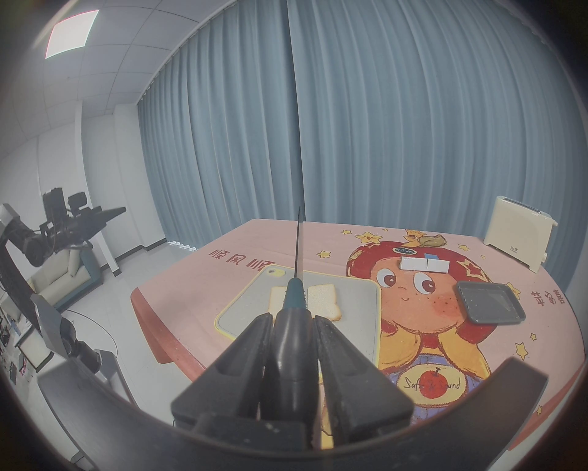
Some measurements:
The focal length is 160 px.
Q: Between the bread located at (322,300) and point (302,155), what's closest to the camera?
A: The bread located at (322,300)
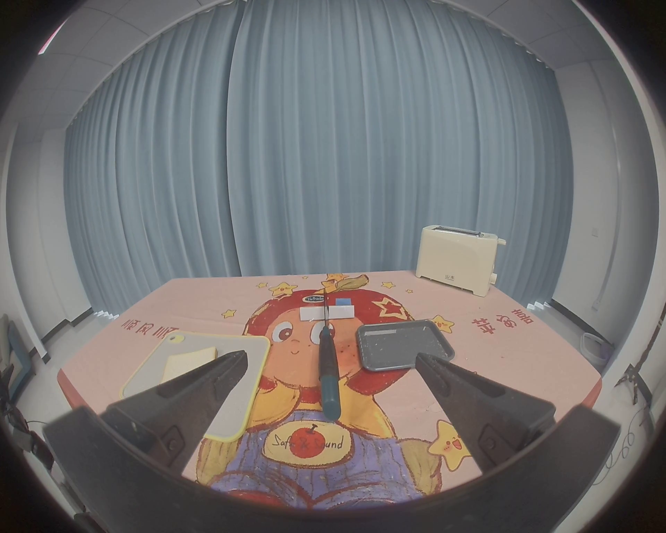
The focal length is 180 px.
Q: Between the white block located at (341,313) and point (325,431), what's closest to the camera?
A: Point (325,431)
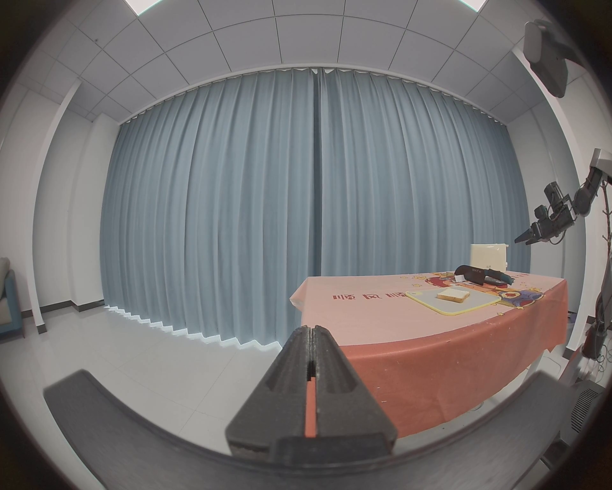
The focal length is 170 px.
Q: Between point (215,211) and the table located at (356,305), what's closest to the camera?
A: The table located at (356,305)
